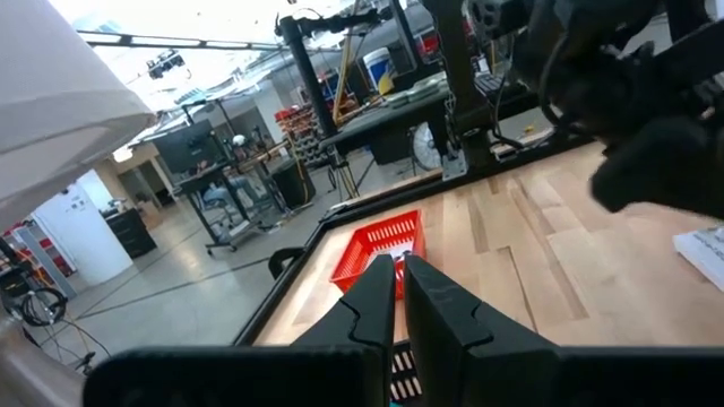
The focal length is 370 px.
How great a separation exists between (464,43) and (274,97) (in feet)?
12.927

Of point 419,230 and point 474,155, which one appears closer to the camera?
point 419,230

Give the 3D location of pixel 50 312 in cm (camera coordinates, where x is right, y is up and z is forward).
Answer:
(-279.2, -93.7, 321.4)

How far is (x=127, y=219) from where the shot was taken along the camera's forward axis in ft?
13.966

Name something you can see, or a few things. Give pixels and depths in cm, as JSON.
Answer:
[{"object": "white cabinet", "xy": [84, 231], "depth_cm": 389.8}]

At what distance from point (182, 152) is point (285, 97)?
132.7 centimetres

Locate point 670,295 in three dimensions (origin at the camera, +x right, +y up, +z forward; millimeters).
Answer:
(213, -62, 253)

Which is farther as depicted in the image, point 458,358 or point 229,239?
point 229,239

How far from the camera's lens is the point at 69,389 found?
0.643ft

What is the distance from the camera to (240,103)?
164.71 inches

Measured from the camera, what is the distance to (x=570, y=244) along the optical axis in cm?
34.0

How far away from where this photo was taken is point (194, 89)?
4128 millimetres

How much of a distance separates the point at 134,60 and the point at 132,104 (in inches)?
181.38

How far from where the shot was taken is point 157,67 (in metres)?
3.945

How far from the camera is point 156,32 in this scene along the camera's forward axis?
3.810 m

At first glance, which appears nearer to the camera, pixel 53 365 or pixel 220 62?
pixel 53 365

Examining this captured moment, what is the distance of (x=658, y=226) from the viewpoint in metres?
0.310

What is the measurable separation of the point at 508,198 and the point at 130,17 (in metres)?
4.567
